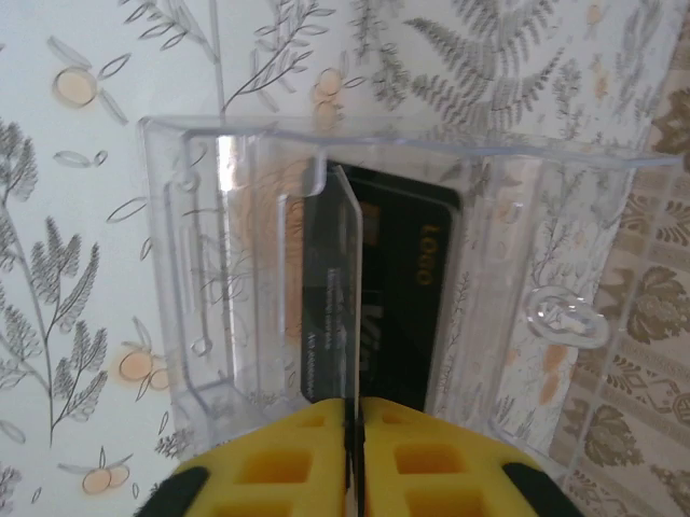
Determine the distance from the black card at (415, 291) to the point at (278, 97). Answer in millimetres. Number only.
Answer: 82
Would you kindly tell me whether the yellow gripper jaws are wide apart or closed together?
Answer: Closed together.
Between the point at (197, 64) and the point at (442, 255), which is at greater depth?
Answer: point at (197, 64)
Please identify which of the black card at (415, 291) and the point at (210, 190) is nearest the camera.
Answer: black card at (415, 291)
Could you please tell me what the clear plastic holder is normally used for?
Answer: It is normally used to hold or display small items such as cards.
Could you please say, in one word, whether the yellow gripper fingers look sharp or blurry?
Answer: Blurry
